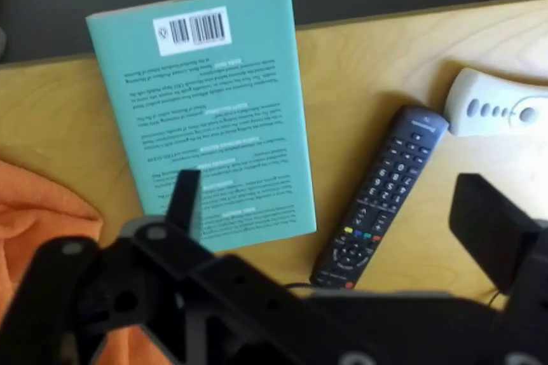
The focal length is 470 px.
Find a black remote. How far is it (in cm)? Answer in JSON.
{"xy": [381, 193], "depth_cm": 44.7}
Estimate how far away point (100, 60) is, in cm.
37.0
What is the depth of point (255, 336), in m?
0.08
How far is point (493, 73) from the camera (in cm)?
43.7
